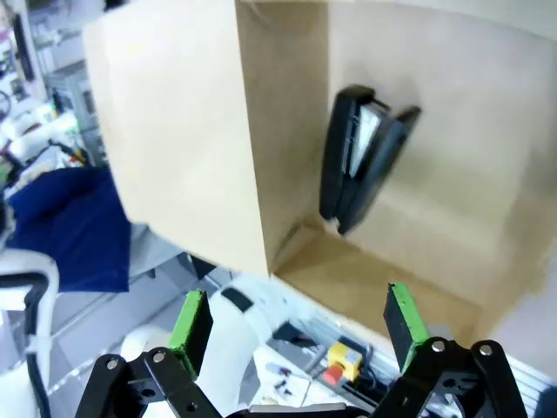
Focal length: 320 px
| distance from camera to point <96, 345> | 284 centimetres |
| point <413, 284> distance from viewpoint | 27 centimetres |
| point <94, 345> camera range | 284 centimetres |
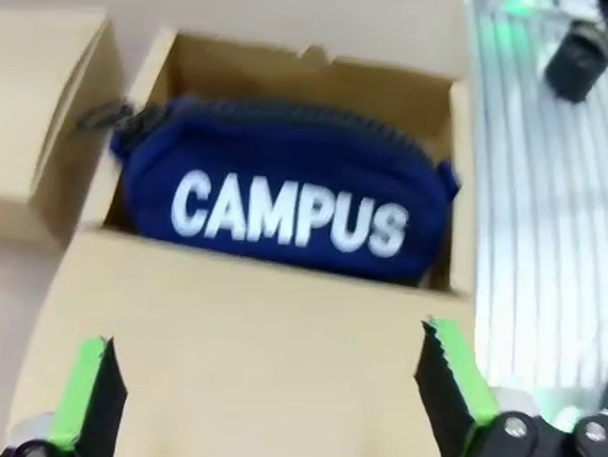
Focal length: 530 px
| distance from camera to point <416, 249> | 33 centimetres |
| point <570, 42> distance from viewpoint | 66 centimetres |
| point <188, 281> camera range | 29 centimetres |
